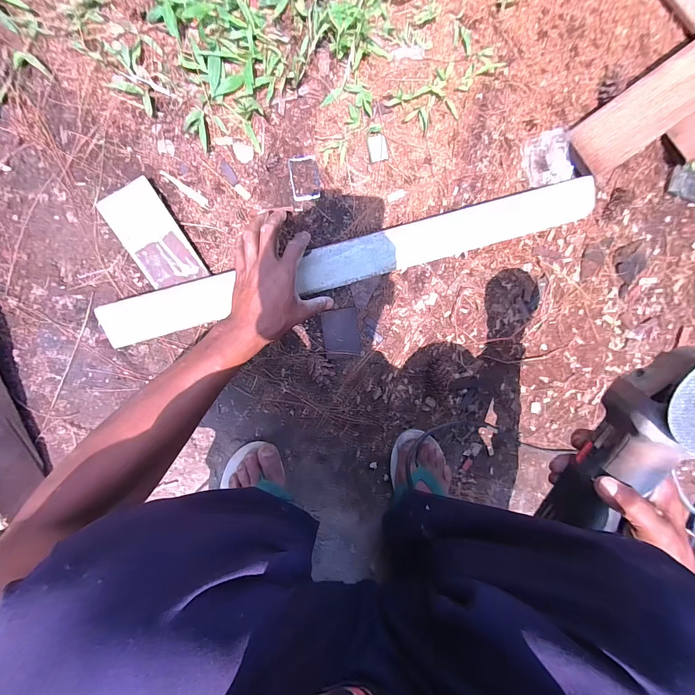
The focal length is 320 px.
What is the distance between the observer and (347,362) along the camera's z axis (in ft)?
1.767

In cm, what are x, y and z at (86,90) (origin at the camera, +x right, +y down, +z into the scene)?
(-34.6, -34.1, 43.0)

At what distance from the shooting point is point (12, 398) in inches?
17.76

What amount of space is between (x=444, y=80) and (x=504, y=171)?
161mm

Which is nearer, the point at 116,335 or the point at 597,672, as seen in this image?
the point at 597,672

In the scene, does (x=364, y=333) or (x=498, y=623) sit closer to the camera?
(x=498, y=623)

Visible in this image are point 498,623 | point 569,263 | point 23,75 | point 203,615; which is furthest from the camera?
point 569,263

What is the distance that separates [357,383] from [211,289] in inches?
10.62

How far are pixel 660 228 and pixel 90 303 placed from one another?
95.8 cm

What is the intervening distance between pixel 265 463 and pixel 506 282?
0.496 meters

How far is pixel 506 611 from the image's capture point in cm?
21.3

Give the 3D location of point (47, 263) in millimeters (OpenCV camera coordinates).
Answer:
(-422, -118, 457)

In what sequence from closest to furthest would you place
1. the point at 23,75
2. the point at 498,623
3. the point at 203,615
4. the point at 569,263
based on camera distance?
the point at 203,615 → the point at 498,623 → the point at 23,75 → the point at 569,263

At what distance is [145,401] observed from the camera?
327 mm

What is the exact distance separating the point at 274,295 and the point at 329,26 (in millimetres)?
370

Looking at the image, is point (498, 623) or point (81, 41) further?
point (81, 41)

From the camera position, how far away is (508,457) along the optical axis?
60.2 centimetres

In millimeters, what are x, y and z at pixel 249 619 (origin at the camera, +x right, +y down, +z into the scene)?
(-53, 148, 176)

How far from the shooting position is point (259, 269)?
0.385 meters

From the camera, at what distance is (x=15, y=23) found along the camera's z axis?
40.7cm

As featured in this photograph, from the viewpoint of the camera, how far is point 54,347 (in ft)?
1.529

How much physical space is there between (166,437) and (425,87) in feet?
1.857

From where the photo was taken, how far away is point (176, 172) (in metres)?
0.462
